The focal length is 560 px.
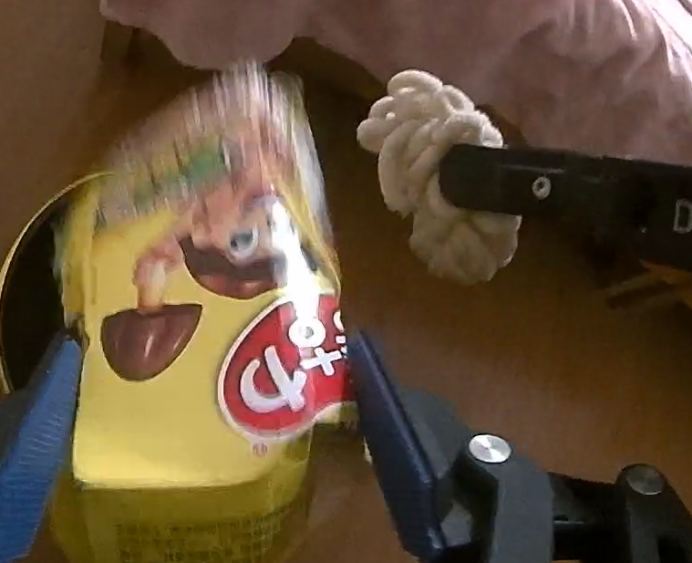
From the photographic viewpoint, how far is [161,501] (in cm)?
9.2

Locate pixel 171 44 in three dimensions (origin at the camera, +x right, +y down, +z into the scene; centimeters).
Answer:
(-14.4, -20.2, 42.9)

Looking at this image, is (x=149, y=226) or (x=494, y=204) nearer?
(x=149, y=226)

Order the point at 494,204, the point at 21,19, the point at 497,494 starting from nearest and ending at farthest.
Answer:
the point at 497,494 < the point at 494,204 < the point at 21,19

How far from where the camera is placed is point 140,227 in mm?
126

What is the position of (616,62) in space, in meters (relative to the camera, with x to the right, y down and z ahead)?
(0.257, -0.182, 0.440)

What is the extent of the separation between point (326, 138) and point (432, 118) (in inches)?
23.38

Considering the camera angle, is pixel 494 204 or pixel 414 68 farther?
pixel 414 68

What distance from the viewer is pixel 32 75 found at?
0.58 m

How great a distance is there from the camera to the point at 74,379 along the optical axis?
98mm

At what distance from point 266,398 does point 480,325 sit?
73.5cm

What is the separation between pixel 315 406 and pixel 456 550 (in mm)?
43

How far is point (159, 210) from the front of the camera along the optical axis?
127 mm

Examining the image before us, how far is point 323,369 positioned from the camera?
107mm

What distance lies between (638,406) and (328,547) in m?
0.67

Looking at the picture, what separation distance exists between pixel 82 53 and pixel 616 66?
0.62 m

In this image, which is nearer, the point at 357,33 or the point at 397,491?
the point at 397,491

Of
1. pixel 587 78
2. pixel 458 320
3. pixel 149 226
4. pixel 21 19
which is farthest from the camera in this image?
pixel 458 320

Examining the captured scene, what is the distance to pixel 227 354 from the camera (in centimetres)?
10.6

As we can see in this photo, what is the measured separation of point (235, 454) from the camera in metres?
0.10

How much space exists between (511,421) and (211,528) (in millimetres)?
771

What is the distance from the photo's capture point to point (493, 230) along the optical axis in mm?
178

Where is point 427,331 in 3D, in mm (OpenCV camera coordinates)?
(112, 69, 760)
